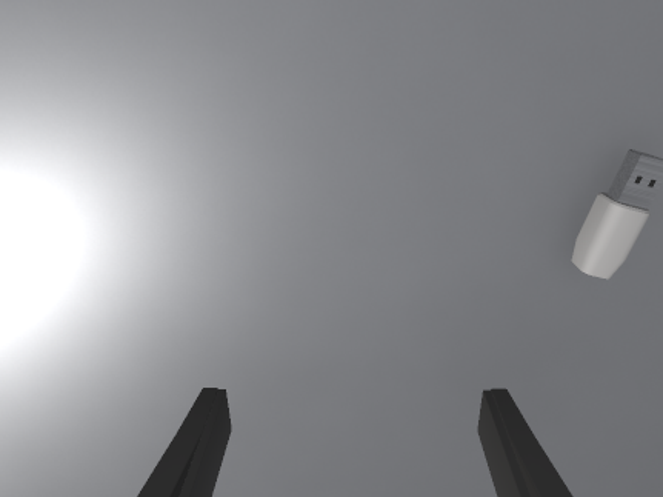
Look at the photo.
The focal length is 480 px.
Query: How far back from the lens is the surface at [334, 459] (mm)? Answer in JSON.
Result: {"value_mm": 163}
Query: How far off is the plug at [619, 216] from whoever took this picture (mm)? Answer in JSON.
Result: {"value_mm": 113}
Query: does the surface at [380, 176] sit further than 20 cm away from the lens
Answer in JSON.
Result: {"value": false}
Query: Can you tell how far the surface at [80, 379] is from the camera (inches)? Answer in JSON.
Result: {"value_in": 6.0}
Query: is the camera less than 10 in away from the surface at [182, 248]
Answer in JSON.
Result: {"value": true}
